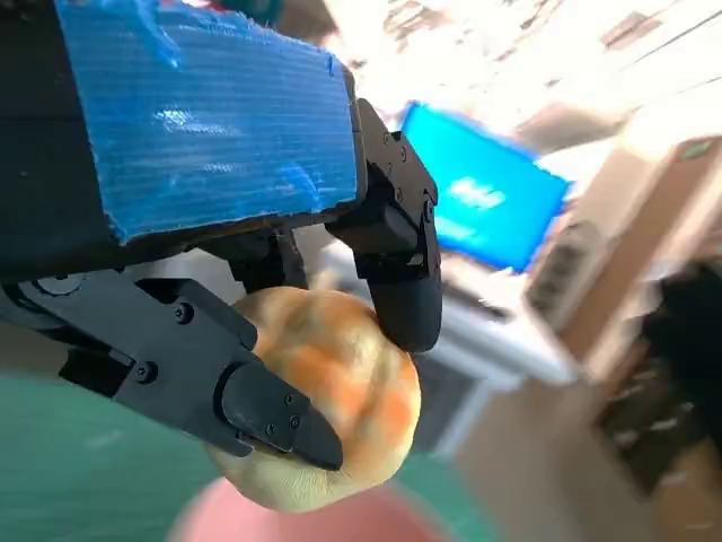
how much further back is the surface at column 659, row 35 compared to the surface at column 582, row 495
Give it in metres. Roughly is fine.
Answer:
1.4
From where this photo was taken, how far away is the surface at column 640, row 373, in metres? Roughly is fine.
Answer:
2.6
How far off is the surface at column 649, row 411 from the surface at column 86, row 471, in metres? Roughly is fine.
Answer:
2.8
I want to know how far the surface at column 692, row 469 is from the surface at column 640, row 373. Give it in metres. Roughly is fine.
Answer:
0.7
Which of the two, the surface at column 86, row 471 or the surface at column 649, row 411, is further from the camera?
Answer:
surface at column 649, row 411
